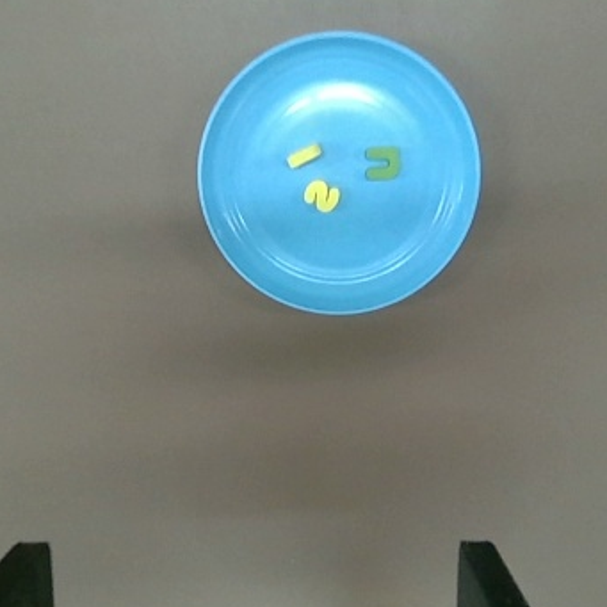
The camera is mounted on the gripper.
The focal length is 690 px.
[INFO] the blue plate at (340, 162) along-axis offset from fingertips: 346 millimeters
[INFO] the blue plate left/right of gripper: right
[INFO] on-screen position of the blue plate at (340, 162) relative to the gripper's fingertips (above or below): above
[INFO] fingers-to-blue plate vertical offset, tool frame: up by 128 millimeters
